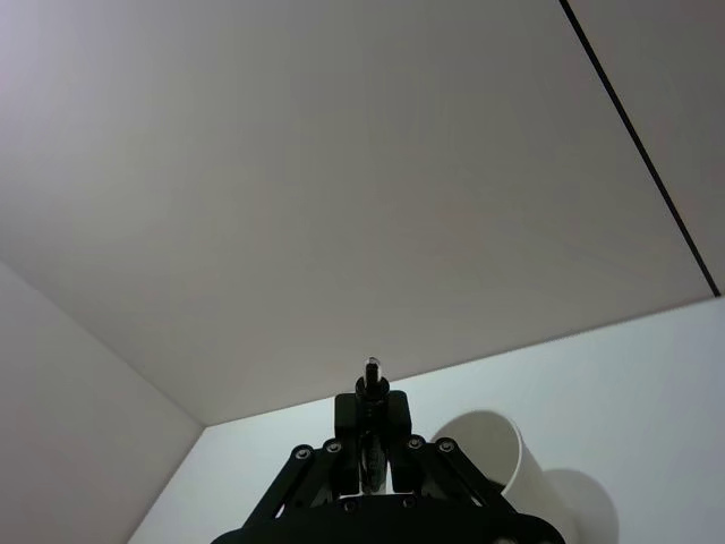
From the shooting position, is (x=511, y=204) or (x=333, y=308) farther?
(x=333, y=308)

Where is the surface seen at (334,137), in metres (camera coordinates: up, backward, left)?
(0.136, -0.452, 0.026)

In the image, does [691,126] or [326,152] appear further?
[326,152]

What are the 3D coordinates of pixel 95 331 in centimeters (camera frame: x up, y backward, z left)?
(-12.5, -93.2, 55.7)

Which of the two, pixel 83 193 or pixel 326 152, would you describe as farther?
pixel 83 193

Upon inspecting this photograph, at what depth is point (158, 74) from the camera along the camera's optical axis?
46.8cm

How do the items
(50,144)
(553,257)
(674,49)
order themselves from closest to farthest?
(674,49)
(553,257)
(50,144)

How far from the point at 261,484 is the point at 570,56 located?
707mm

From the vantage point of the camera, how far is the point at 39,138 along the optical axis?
1.940 ft

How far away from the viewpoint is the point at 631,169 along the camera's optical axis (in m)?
0.380

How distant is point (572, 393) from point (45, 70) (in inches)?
26.88

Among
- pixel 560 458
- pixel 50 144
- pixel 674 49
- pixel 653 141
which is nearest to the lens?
pixel 674 49

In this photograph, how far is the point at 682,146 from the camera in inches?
14.01

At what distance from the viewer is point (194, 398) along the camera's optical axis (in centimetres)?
100.0

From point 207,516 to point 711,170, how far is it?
0.836 m

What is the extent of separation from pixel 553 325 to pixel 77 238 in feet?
2.361

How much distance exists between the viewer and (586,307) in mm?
491

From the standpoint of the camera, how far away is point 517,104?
14.75 inches

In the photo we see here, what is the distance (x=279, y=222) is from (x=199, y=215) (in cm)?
11.8

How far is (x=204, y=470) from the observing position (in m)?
0.874

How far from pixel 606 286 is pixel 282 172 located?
370 millimetres

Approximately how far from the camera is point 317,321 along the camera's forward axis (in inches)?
26.17

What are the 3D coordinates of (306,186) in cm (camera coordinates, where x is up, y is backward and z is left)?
(9.7, -50.4, 6.1)
